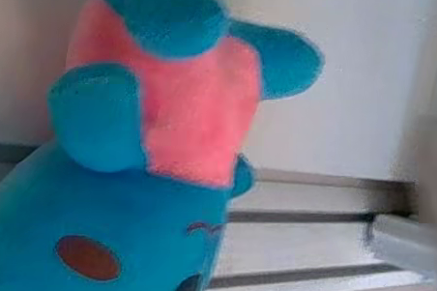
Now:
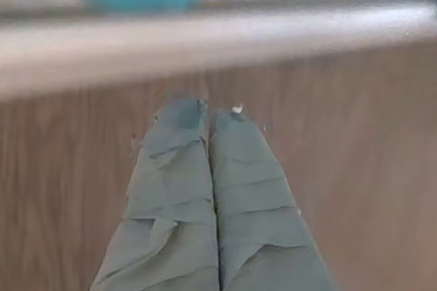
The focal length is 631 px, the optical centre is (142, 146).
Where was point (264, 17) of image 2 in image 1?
[260, 286]
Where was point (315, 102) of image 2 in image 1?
out of view
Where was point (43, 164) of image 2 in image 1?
out of view
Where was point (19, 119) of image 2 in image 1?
out of view
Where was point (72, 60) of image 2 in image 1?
out of view
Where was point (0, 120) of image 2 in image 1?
out of view
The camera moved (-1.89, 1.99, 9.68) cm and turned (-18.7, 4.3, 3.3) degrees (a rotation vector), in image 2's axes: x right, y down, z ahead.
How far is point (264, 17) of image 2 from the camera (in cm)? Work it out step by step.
In image 1: (260, 286)
Lens distortion: small
Without the rotation = (260, 286) rotated by (18.7, -4.3, -3.3) degrees = (211, 72)
Disparity in y = 72 - 17 = 55 px
Pixels from centre = 72 - 146 = -74 px
Depth = (focal length * move down - pixels from centre * move ahead) / disparity = (631 * 1.99 - (-74) * 9.68) / 55 = (1255.69 - (-716.32)) / 55 = 1972.01 / 55 = 35.9 cm
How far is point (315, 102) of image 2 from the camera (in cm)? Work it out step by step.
In image 1: out of view, so can't triangulate
Depth by eye ~ 57.3 cm
